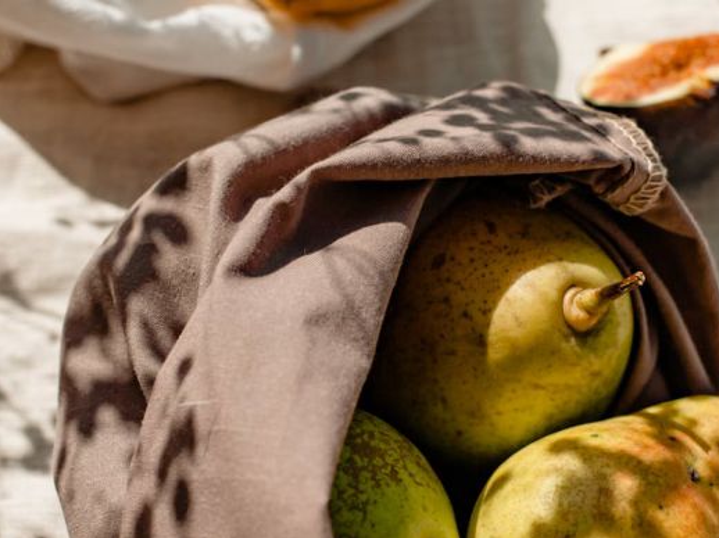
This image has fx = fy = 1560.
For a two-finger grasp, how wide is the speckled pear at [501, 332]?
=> About 7 centimetres
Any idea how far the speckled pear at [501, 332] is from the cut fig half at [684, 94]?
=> About 12 centimetres
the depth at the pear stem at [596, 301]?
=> About 37 centimetres
